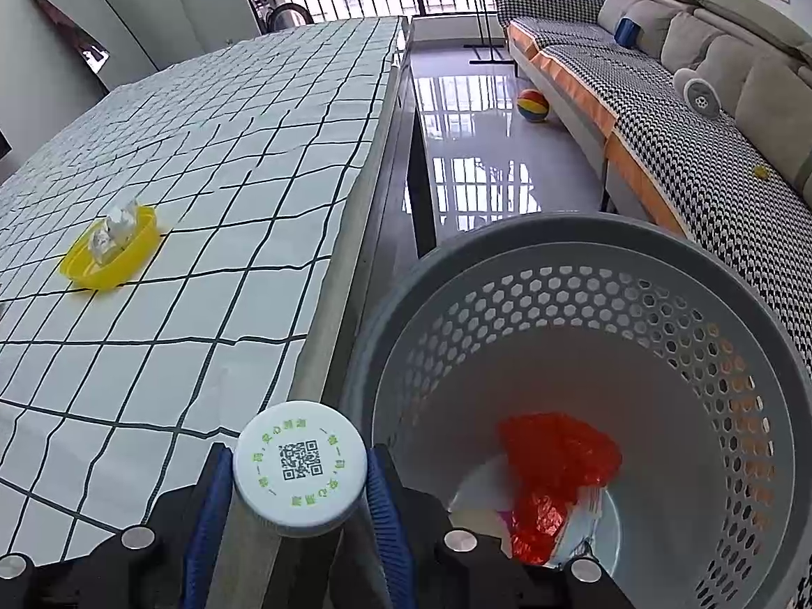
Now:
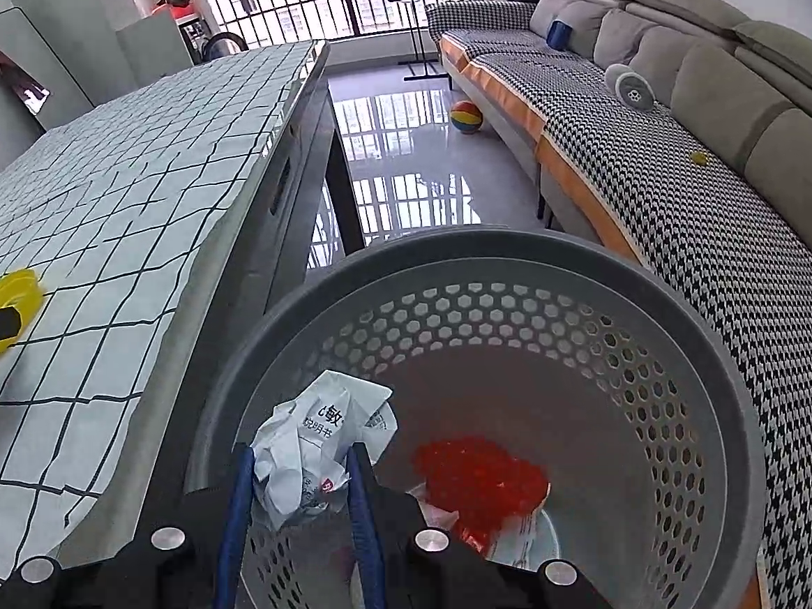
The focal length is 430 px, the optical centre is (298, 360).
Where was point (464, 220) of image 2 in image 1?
[521, 207]
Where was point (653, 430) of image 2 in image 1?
[729, 420]
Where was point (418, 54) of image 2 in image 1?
[484, 38]
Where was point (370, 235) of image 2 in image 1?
[435, 215]
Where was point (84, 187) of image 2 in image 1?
[180, 137]
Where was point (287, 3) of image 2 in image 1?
out of view
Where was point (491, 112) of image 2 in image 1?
[559, 104]
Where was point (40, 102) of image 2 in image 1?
[99, 63]
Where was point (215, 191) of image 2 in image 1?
[342, 149]
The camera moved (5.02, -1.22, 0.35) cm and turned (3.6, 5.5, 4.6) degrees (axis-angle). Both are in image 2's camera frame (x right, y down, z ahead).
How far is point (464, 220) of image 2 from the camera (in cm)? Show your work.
In image 1: (521, 207)
Lens distortion: too large to triangulate
Estimated depth ≈ 136.7 cm
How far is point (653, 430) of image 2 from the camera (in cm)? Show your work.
In image 1: (729, 420)
Lens distortion: too large to triangulate
Estimated depth ≈ 17.8 cm
